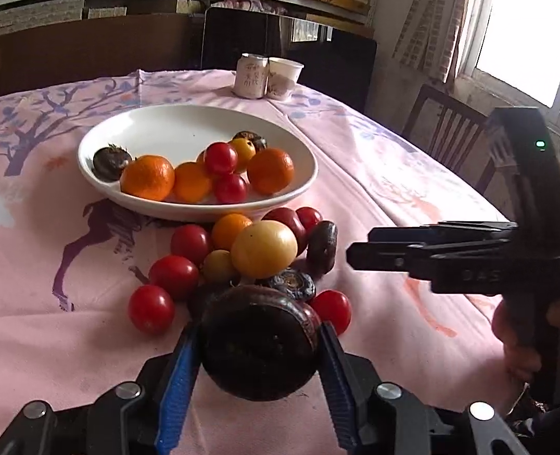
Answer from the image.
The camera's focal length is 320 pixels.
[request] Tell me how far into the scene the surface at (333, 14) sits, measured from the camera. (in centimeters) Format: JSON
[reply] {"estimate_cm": 143.5}
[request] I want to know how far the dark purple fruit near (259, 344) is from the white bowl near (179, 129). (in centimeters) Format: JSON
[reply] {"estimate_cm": 36.4}
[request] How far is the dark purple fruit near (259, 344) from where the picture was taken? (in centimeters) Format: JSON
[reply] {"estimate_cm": 10.3}
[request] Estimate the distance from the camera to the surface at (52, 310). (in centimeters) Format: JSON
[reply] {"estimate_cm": 16.9}
